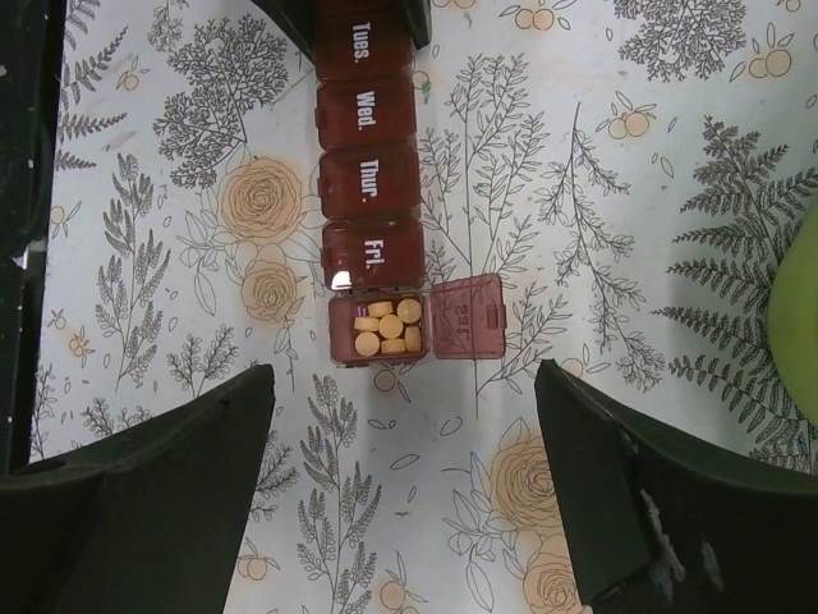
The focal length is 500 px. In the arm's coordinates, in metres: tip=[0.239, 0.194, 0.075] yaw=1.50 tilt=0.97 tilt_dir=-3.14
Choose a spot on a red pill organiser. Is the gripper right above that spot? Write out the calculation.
Red pill organiser: at (373, 261)
Going straight down, the gripper lands at: (423, 371)
Gap right in the picture ≈ -0.017 m
Gap up in the picture ≈ 0.043 m
Picture right, in the arm's axes = (cos(yaw), sin(yaw)) = (cos(1.50), sin(1.50)) = (0.071, 0.997)
Picture up, in the arm's axes = (-sin(yaw), cos(yaw)) = (-0.997, 0.071)
Move = gap right × picture right + gap up × picture up = -0.017 × (0.071, 0.997) + 0.043 × (-0.997, 0.071) = (-0.044, -0.014) m
Target = tip + move = (0.239, 0.194) + (-0.044, -0.014) = (0.195, 0.180) m
Length of the move = √((-0.044)² + (-0.014)²) = 0.046 m
Lined up (within 0.02 m)? 0.046 ≥ 0.02, so no
